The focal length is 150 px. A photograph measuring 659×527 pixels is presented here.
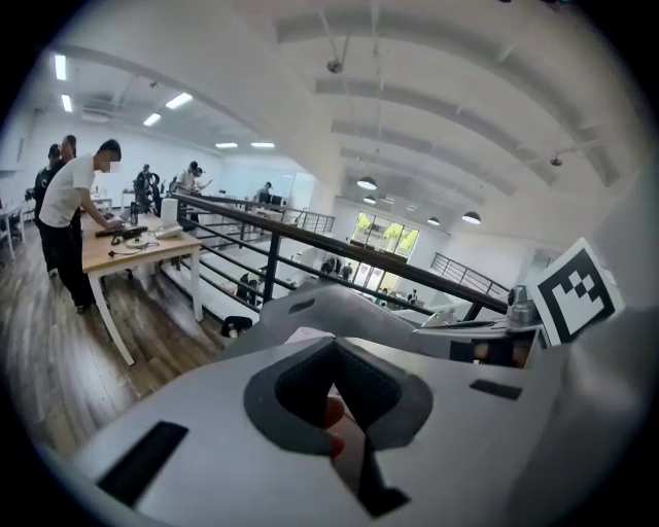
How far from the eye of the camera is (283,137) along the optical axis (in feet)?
7.69

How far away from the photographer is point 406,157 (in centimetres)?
394.2

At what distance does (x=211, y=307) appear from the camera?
1179mm

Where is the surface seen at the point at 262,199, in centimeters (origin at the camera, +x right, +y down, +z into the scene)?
(-188.7, -170.5, 384.4)

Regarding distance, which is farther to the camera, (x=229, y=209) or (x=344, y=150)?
(x=344, y=150)

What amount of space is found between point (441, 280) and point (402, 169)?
5.37 metres

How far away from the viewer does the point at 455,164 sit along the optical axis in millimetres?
3118

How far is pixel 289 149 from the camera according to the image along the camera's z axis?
2.70 m

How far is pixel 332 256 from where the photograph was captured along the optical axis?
8.52 meters

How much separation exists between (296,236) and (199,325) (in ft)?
3.81

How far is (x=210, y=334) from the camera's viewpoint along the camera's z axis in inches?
40.58

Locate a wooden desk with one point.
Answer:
(111,257)

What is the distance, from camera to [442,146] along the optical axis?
2.85 m

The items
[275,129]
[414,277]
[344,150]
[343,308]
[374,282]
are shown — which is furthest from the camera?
[374,282]

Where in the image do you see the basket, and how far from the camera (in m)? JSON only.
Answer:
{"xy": [339, 304], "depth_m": 0.371}

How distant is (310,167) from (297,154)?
32.84 inches

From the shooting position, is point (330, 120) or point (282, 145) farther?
point (330, 120)

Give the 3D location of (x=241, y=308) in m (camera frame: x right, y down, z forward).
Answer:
(-0.843, 0.438, 1.302)

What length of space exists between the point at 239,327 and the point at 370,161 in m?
6.00
